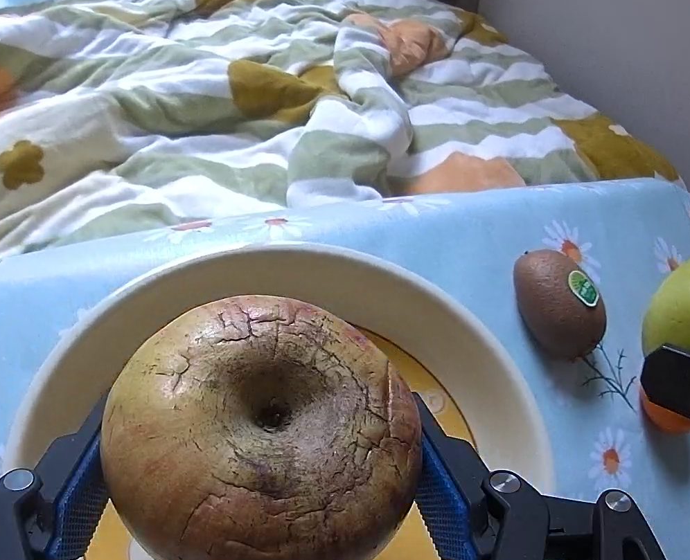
camera-to-surface at (88,320) distance:
131 mm
how much farther the surface at (496,35) is than the surface at (404,156):
352 mm
the surface at (204,361) distance to camera:
76 mm
estimated depth of the surface at (26,73):
466 mm
